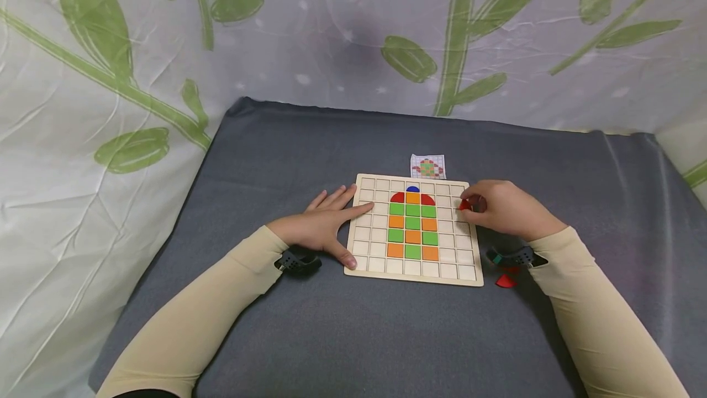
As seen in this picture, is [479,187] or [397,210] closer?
[479,187]

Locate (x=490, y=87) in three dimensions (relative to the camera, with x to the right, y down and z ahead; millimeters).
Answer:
(256, -247, 533)

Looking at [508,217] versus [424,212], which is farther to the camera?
[424,212]

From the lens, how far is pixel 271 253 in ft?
1.22

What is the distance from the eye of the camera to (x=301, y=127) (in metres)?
0.61

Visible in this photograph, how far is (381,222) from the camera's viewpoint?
0.48 m

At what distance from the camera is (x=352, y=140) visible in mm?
595

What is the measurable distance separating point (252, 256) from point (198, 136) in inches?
11.89

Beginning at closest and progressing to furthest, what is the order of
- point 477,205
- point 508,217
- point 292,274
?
point 508,217
point 292,274
point 477,205

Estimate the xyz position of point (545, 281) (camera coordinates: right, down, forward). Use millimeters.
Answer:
(249, 123, 363)

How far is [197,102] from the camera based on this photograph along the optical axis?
0.50 metres

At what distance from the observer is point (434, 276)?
0.43m

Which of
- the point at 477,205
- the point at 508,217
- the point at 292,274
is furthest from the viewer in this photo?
the point at 477,205

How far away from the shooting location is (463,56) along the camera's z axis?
46.5 cm

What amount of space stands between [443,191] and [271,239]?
33.1 centimetres

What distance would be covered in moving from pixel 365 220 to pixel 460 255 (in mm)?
175

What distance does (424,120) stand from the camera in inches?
24.67

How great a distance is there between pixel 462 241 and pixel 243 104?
0.58 meters

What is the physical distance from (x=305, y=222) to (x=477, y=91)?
0.45m

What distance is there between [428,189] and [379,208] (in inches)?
4.34

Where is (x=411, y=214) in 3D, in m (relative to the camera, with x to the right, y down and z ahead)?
(0.090, 0.031, 0.492)

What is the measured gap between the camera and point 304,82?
0.55 m

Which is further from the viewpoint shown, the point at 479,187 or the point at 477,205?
the point at 477,205
